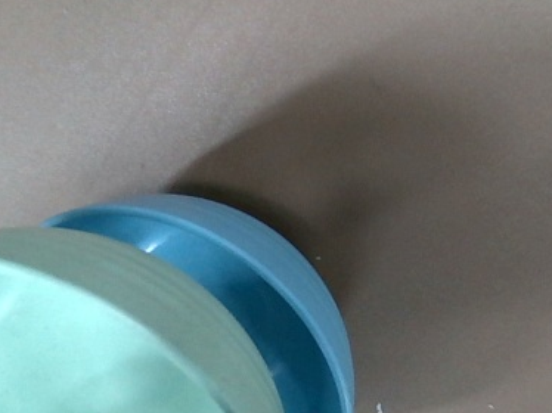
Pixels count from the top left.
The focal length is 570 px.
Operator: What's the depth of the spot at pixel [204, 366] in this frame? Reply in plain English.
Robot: The distance from the camera to the spot at pixel [204, 366] is 11.8 centimeters.
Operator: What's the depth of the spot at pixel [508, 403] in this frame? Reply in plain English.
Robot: The distance from the camera to the spot at pixel [508, 403] is 21.0 centimeters.
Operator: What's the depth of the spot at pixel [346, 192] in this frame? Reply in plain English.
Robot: The distance from the camera to the spot at pixel [346, 192] is 20.2 centimeters.
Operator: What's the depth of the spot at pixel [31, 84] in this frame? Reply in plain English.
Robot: The distance from the camera to the spot at pixel [31, 84] is 23.2 centimeters.
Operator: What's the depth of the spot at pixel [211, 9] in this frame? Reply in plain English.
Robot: The distance from the camera to the spot at pixel [211, 9] is 19.5 centimeters.
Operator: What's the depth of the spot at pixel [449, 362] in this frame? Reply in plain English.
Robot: The distance from the camera to the spot at pixel [449, 362] is 21.3 centimeters.
